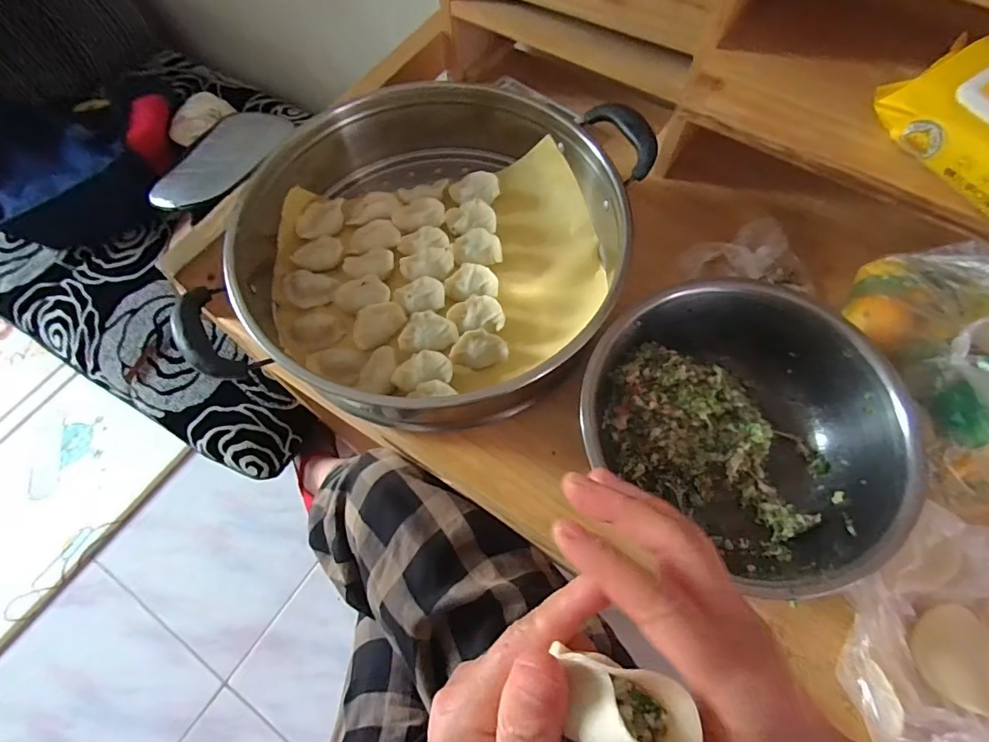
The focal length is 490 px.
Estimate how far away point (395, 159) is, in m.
0.399
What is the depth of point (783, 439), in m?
0.339
